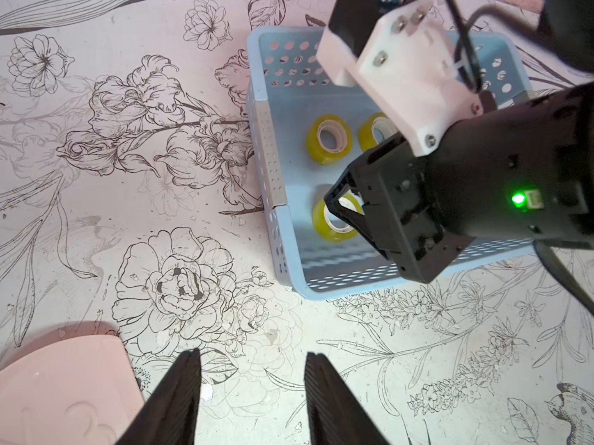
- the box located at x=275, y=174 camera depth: 20.1 cm
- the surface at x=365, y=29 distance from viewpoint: 14.5 cm
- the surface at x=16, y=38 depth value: 22.3 cm
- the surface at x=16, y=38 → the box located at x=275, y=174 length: 28.9 cm
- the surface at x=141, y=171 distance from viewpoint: 24.3 cm
